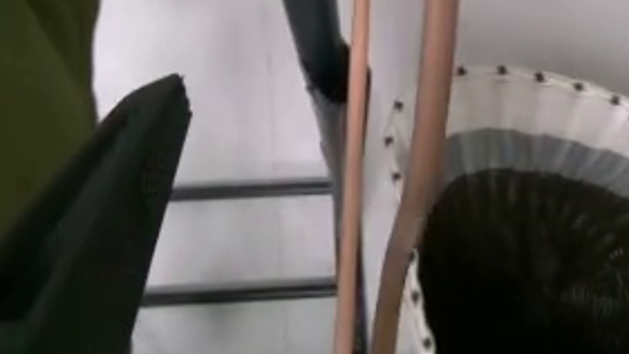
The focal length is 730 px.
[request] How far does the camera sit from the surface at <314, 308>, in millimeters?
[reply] 1019 mm
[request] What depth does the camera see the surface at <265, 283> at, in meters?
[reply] 1.017 m
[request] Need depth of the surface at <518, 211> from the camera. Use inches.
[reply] 36.3 in
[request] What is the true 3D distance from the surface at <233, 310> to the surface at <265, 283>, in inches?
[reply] 2.2 in
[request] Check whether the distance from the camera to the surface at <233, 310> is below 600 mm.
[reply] no
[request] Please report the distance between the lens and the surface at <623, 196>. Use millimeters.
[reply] 836 mm
